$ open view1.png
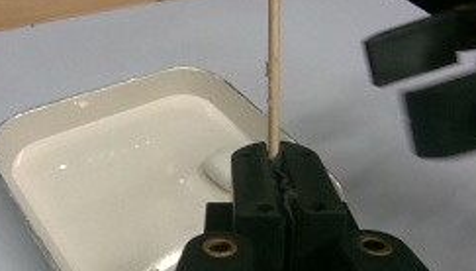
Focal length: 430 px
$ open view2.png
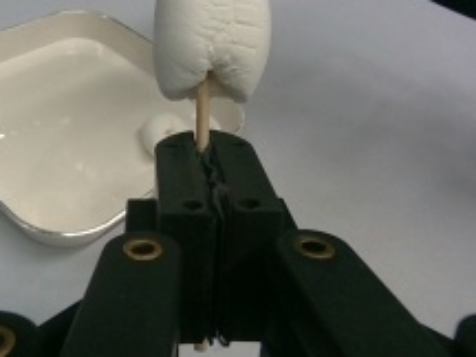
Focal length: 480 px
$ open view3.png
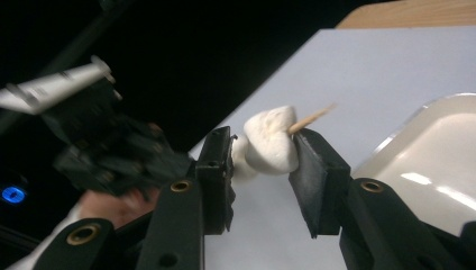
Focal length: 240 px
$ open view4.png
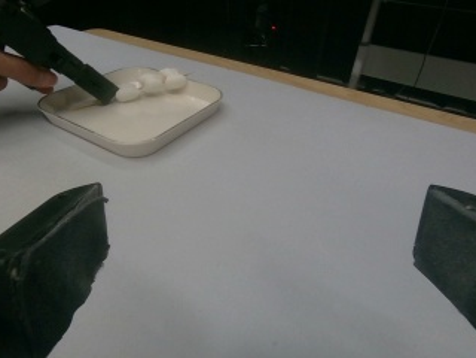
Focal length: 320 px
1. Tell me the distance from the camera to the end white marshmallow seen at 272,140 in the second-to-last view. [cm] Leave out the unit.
9.6
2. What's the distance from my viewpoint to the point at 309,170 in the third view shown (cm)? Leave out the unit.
8.4
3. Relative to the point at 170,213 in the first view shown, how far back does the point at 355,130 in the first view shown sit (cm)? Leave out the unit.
8.8
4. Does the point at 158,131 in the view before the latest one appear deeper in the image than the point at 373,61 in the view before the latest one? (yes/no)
no
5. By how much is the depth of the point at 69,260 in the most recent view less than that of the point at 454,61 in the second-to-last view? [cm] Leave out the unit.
18.8
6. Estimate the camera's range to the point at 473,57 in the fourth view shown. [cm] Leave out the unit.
142.3
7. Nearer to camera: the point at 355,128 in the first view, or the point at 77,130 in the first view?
point at 77,130 in the first view
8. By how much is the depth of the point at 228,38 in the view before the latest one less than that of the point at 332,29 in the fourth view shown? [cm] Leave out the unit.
56.3
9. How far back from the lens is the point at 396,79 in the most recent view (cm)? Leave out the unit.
161.7
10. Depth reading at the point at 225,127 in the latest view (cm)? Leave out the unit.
33.3
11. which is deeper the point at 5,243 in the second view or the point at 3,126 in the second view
point at 3,126 in the second view
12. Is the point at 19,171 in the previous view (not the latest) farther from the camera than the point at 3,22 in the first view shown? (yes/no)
yes
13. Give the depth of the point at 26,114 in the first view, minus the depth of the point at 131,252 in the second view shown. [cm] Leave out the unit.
15.8
